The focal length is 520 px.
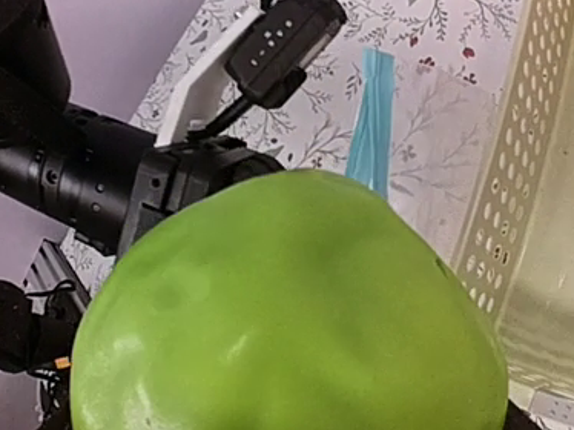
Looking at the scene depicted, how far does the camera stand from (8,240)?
70.0cm

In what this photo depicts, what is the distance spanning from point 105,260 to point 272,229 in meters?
0.576

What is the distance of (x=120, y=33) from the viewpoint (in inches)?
26.52

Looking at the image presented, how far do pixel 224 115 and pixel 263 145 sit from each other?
0.938 feet

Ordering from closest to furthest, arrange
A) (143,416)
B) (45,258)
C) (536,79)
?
(143,416) → (536,79) → (45,258)

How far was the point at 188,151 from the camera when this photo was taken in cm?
19.6

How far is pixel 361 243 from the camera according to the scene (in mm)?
79

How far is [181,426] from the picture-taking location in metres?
0.066

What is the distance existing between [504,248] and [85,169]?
0.763ft

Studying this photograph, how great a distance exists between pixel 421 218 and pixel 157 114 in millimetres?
406

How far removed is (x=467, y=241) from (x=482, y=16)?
0.756ft

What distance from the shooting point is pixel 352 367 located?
69 mm

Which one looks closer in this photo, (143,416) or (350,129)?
(143,416)

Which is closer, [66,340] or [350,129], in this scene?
[350,129]

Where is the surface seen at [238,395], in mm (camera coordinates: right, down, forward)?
(-6, 24, 66)

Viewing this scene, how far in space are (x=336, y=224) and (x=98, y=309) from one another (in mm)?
40

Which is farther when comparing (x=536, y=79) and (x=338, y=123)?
(x=338, y=123)

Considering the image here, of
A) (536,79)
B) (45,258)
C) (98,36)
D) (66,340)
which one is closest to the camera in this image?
(536,79)

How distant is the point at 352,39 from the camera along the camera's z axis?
476 mm

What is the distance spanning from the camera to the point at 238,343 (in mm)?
67

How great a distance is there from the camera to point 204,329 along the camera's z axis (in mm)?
69

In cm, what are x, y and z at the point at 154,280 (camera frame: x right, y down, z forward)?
(-1.9, 1.0, 7.5)

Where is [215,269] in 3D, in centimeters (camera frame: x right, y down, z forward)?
(-1.0, 0.8, 7.3)
